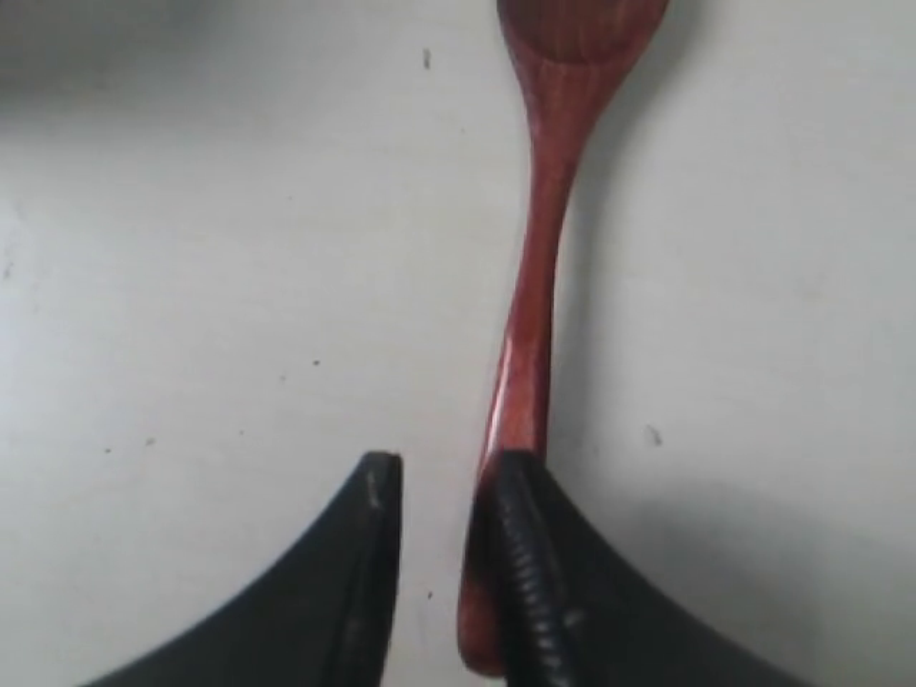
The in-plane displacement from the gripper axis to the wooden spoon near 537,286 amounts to 18 millimeters to the right and 26 millimeters up.
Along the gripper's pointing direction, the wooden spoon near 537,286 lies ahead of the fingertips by 38 millimeters.
